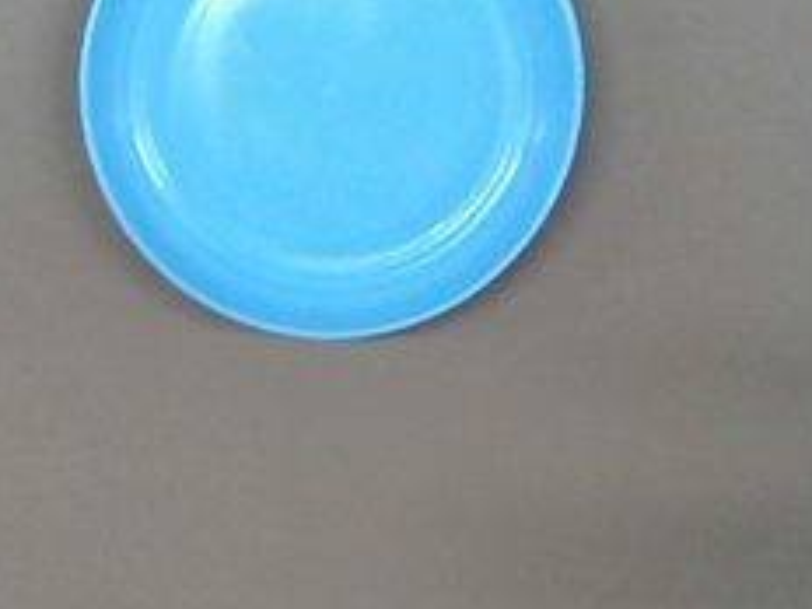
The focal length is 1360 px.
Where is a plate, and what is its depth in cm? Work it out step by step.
Position in the image: (330, 82)
Edges: (82, 85), (582, 85)
Size in pixels = 582 - 82 = 500 px
Physical size ≈ 20.0 cm
Distance = focal length × physical size / size in pixels = 1360 × 20.0 / 500 = 54.4 cm
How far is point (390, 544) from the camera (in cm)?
59.4
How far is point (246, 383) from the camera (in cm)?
58.5
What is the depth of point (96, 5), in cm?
53.3
